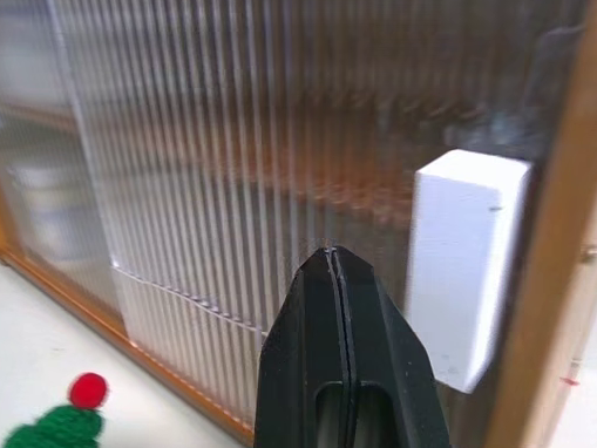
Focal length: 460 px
Is the camera closer to the point at <214, 429> than to the point at <20, 262>? (Y/N) -> Y
How far from the point at <279, 344> is the point at <404, 320>? (Unit: inches) Roughly is fine. -> 1
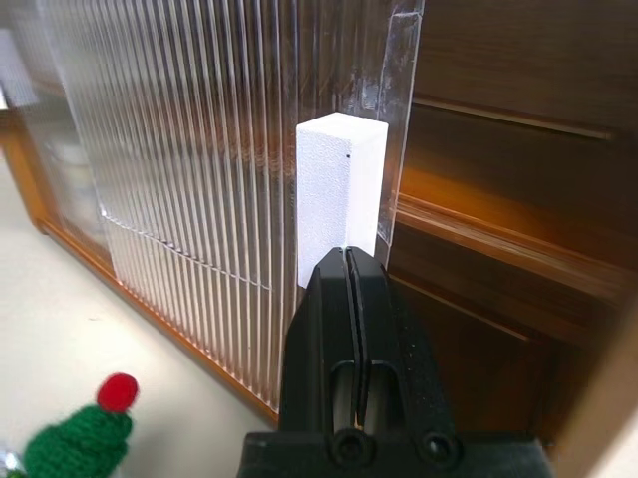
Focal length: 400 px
Is the camera closer to the point at <605, 95> than to the point at <449, 144>? (Y/N) -> Y
How far from the point at <605, 95> is the point at <157, 132>? (Unit: inches) Roughly is fine. -> 8
